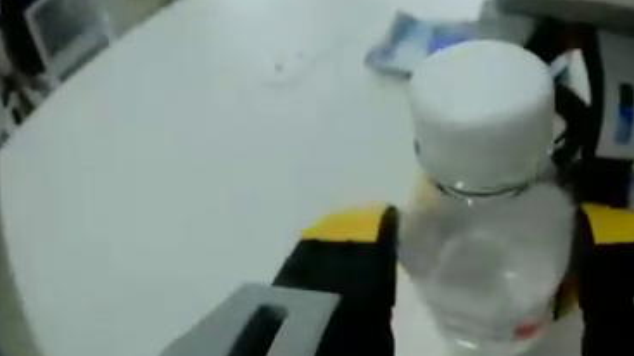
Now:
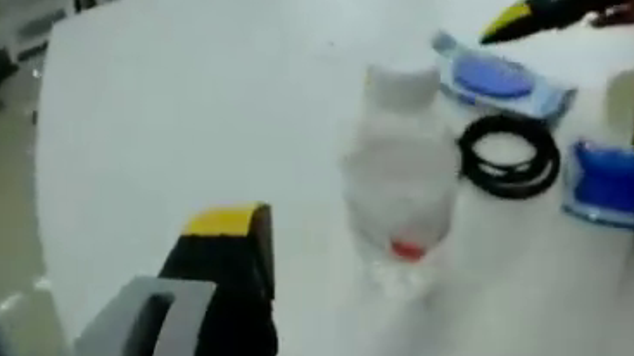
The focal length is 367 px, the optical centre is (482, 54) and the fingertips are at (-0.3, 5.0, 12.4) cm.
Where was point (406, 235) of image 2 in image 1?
[526, 318]
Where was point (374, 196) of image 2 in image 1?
[471, 295]
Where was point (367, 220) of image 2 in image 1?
[466, 318]
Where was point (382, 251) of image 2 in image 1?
[493, 340]
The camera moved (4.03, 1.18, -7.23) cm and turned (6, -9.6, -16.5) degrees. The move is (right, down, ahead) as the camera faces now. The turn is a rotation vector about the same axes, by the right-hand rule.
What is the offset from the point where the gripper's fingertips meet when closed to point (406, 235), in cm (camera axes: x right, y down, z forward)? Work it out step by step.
Same point in image 1: (526, 318)
Lens distortion: too large to triangulate
Estimated depth ≈ 16.4 cm
Right of the camera ≈ -3.8 cm
Down from the camera ≈ 9.0 cm
From the fingertips = (right, down, depth) − fingertips = (-3.8, 9.0, 16.4) − (-0.3, 5.0, 12.4) = (-3.5, 4.0, 4.0) cm
Between the fingers? no
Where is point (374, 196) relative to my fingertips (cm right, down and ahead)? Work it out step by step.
Same point in image 1: (471, 295)
Lens distortion: too large to triangulate
Estimated depth ≈ 15.6 cm
Right of the camera ≈ -5.1 cm
Down from the camera ≈ 6.6 cm
From the fingertips = (right, down, depth) − fingertips = (-5.1, 6.6, 15.6) − (-0.3, 5.0, 12.4) = (-4.8, 1.6, 3.2) cm
Between the fingers? no
